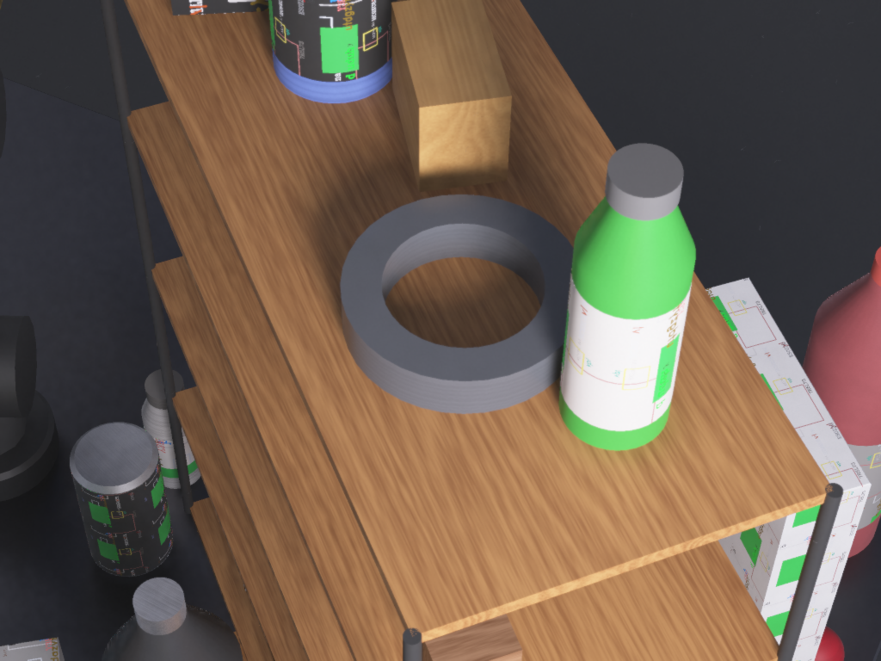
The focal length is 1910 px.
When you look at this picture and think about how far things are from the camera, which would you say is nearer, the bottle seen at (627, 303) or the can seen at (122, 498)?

Should be the bottle.

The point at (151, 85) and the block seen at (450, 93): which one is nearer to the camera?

Closer: the block seen at (450, 93)

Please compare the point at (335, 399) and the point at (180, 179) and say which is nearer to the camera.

The point at (335, 399).

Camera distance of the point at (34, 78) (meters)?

The camera is 2.92 m from the point at (34, 78).

